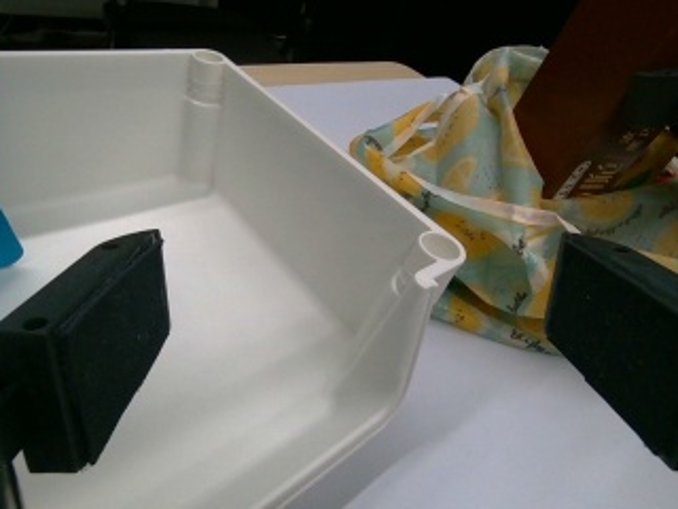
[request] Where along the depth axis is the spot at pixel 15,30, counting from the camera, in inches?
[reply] approx. 63.9 inches
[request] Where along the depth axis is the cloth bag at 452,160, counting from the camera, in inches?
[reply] approx. 10.7 inches
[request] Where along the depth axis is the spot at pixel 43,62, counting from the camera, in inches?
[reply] approx. 8.1 inches
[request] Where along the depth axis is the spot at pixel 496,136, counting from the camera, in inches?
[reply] approx. 10.6 inches
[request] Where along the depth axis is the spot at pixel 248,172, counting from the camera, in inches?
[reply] approx. 10.3 inches
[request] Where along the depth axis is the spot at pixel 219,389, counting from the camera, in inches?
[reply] approx. 7.7 inches
